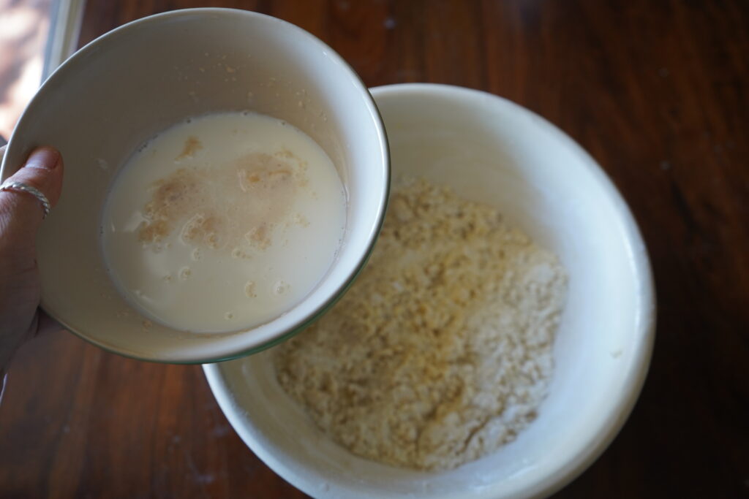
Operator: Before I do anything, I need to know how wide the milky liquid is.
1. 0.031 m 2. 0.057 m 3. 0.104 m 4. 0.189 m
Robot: 3
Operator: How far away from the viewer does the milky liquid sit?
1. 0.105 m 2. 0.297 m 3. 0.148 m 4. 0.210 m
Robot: 2
